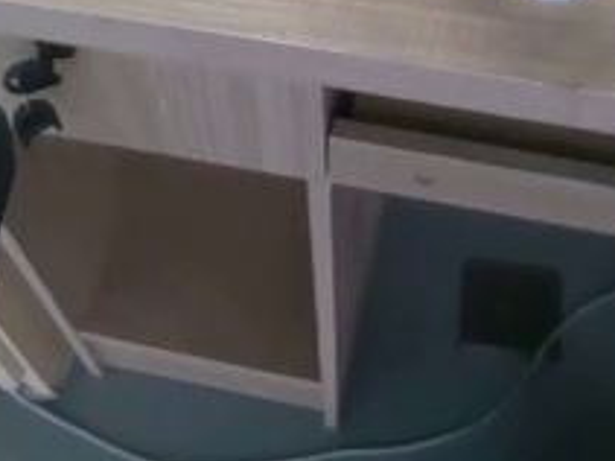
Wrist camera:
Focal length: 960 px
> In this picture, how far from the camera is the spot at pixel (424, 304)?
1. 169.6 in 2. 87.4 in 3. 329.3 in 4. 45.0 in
4
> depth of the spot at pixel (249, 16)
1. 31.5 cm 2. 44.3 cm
2
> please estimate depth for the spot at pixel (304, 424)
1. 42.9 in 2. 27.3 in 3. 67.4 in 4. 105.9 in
1
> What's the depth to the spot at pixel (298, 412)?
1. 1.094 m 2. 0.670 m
1
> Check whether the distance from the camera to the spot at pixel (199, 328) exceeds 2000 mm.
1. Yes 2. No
2
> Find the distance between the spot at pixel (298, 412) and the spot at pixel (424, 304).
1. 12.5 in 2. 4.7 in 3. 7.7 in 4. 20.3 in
3
